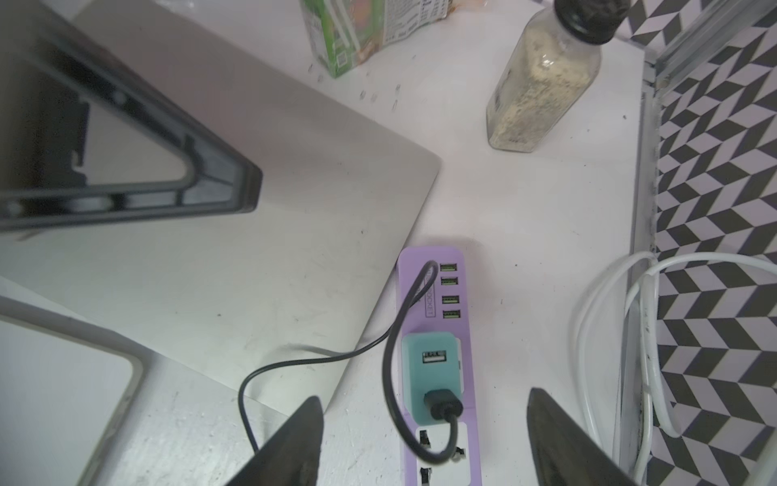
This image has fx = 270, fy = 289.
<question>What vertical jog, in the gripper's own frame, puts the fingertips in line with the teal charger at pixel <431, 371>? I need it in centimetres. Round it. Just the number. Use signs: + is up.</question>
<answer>-4</answer>
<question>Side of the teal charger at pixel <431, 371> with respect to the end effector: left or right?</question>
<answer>right</answer>
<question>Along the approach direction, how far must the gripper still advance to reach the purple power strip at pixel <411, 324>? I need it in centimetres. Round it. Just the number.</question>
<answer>9</answer>
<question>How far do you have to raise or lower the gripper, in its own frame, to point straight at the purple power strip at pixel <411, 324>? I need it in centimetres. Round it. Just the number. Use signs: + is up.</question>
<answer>-4</answer>
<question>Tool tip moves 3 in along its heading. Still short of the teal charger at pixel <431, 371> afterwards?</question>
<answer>No</answer>
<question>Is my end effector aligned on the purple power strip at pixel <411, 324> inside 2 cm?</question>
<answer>No</answer>
